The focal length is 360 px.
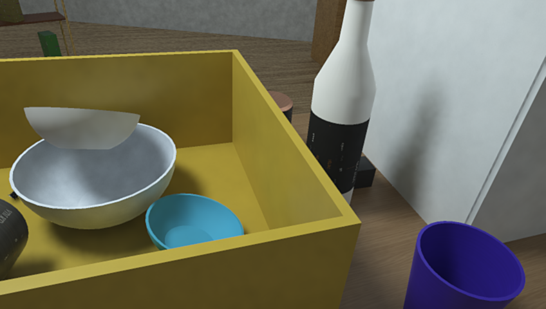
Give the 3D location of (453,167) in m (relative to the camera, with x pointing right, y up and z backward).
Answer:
(0.227, -0.016, -0.459)

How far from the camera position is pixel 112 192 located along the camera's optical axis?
52.4cm

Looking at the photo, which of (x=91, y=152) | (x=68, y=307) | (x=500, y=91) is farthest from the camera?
(x=91, y=152)

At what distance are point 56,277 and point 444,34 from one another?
466 mm

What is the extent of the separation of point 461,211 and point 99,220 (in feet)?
1.43

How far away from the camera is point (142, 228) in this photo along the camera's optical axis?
0.47 metres

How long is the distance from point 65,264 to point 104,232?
57 millimetres

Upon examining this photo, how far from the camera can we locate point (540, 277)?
1.482ft

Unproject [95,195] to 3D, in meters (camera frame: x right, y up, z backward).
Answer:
(-0.251, -0.058, -0.517)

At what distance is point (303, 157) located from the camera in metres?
0.34

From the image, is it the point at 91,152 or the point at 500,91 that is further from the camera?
the point at 91,152

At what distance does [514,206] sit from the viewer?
45.5 centimetres

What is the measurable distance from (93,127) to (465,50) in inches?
17.44

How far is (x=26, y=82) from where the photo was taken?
0.51 meters

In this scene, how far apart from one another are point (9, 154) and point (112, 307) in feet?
1.45

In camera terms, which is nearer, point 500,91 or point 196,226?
point 500,91

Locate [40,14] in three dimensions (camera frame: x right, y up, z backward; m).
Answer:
(-1.264, 0.760, -1.979)

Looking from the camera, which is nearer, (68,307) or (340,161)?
(68,307)

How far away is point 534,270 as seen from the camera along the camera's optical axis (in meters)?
0.46

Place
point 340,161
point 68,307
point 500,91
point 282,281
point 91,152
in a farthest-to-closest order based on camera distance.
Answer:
point 91,152
point 340,161
point 500,91
point 282,281
point 68,307

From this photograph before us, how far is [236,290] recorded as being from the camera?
26.7 cm

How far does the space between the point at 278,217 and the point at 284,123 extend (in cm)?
12.1

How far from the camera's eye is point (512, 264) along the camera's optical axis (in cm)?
33.3
